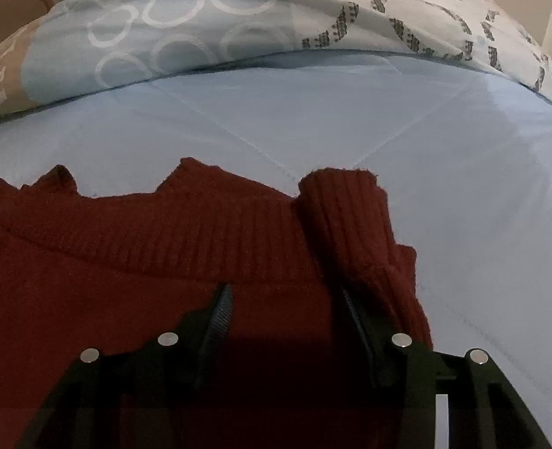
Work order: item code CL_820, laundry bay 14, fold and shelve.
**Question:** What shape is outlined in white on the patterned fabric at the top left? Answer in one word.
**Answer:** Circles

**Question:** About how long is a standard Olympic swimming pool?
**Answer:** A standard Olympic swimming pool is 50 metres long.

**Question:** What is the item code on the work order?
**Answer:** The item code is CL_820.

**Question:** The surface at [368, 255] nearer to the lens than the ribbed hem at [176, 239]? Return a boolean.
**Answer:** True

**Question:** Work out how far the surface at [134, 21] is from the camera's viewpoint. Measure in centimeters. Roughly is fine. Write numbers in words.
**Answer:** Twenty-six centimetres

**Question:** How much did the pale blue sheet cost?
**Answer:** The photo doesn't show what the pale blue sheet cost.

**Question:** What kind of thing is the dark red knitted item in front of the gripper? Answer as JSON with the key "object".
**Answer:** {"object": "garment"}

